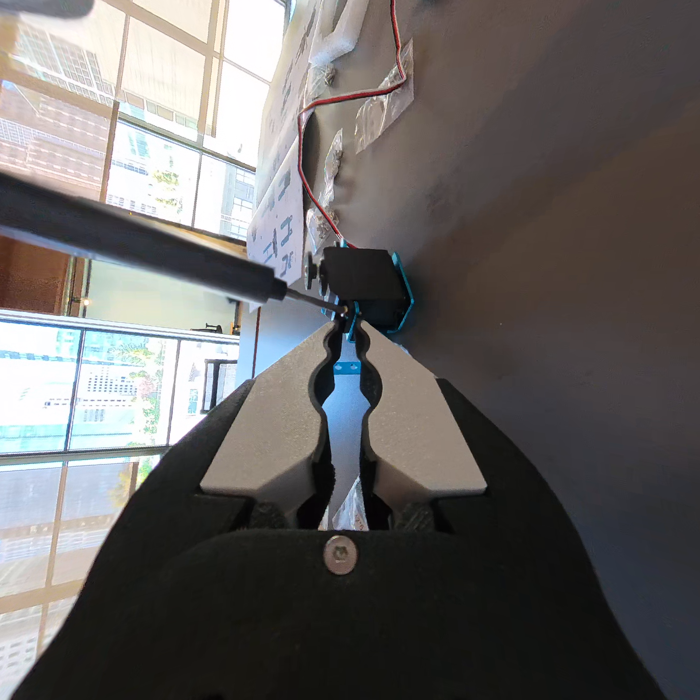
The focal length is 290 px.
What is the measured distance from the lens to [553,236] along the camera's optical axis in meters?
0.11

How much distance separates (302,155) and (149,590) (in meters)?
0.44

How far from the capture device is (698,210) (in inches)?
3.02

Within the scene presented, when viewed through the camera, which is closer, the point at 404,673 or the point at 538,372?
the point at 404,673

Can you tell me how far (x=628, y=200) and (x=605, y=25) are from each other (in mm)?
64

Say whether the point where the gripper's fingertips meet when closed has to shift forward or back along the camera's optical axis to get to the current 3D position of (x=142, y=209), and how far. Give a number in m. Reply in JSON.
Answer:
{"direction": "forward", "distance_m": 2.914}

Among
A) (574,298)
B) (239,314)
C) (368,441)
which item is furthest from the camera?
(239,314)

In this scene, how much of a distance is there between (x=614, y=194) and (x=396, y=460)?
4.20 inches

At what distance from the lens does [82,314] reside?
9.308 ft

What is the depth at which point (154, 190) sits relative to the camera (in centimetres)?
313.1

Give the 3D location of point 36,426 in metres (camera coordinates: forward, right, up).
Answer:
(2.588, -2.765, -0.670)

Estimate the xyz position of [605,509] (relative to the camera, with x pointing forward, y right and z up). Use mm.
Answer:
(87, 76, -47)

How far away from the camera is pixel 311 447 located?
7.3 centimetres

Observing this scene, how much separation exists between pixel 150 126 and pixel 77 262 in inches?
64.61

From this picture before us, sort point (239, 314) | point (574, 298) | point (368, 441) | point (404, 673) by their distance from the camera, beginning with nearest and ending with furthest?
point (404, 673), point (368, 441), point (574, 298), point (239, 314)

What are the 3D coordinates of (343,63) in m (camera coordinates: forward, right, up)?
(0.289, -0.006, 0.282)

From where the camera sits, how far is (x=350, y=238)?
9.57 inches

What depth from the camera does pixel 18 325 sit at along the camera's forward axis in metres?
2.53

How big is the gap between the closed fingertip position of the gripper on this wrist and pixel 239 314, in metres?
3.62

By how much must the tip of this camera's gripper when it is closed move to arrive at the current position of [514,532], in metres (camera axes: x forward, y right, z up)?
(-0.096, 0.032, -0.049)

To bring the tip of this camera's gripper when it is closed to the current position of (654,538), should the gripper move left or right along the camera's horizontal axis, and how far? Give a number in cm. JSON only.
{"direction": "right", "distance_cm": 8.1}

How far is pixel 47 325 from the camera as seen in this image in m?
2.62

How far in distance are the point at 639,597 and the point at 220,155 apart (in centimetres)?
439.4

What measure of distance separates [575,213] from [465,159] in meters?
0.07

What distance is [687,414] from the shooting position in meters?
0.07

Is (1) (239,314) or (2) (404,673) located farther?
(1) (239,314)

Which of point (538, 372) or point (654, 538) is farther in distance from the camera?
point (538, 372)
